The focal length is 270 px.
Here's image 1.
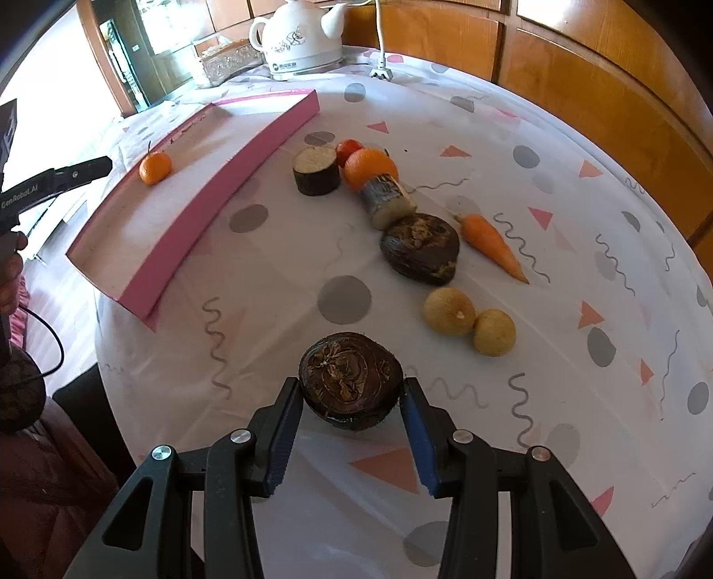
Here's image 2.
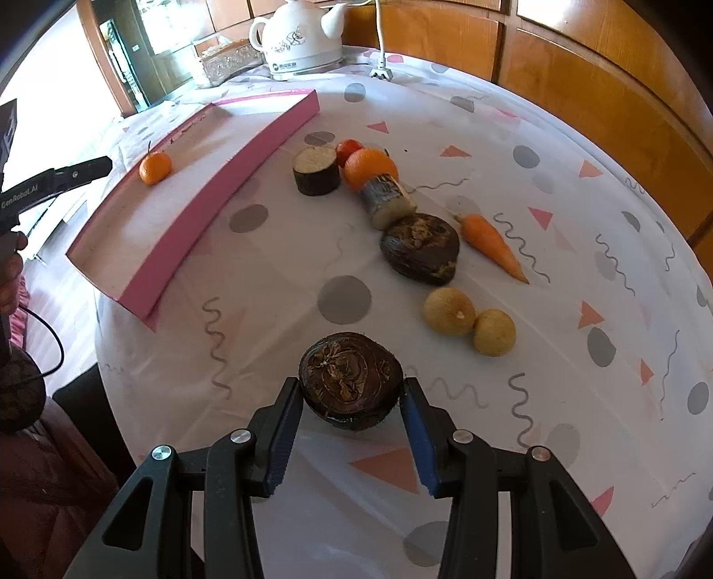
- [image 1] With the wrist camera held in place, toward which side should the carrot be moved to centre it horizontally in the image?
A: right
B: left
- B: left
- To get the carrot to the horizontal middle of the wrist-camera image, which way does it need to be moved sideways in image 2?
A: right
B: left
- B: left
